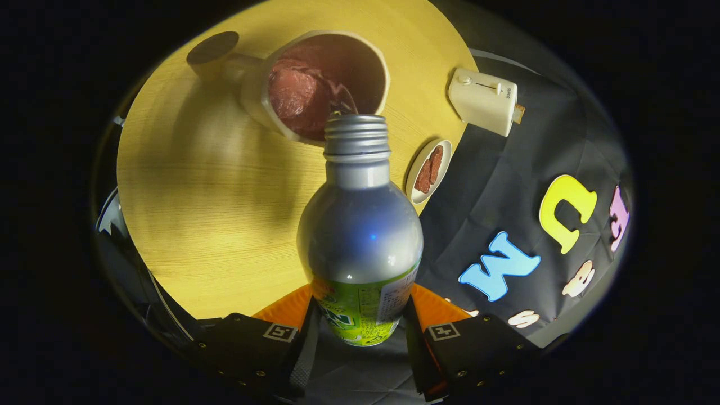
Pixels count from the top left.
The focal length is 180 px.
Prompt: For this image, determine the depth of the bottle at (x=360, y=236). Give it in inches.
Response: The depth is 2.8 in.

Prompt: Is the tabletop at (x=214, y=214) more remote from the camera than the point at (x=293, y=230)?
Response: No.

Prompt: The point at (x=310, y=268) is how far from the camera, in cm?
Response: The camera is 8.1 cm from the point at (x=310, y=268).

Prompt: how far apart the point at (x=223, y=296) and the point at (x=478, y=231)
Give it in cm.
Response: Estimated: 85.9 cm.

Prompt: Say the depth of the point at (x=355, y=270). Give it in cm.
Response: The depth is 7.1 cm.

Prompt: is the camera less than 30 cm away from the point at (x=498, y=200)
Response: No.

